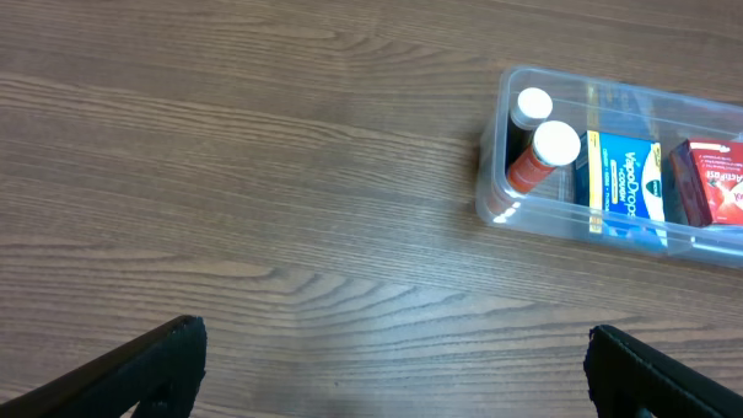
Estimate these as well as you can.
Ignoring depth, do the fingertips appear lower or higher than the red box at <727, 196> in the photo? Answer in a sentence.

In the photo, the fingertips appear lower than the red box at <727, 196>.

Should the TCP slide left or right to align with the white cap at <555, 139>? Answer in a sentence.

The side of the gripper that the white cap at <555, 139> is on is the right.

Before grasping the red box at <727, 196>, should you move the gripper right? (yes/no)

Yes

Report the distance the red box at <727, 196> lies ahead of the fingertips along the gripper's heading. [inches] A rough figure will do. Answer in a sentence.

The remaining forward travel before the fingers are even with the red box at <727, 196> is 10 in.

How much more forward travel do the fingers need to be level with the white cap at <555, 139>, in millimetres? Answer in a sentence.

In the gripper's forward direction, the gap from the tips to the white cap at <555, 139> measures 208 mm.

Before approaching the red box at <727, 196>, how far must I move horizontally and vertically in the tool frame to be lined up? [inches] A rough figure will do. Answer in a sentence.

It's 12 in right and 3 in down in the gripper's frame.

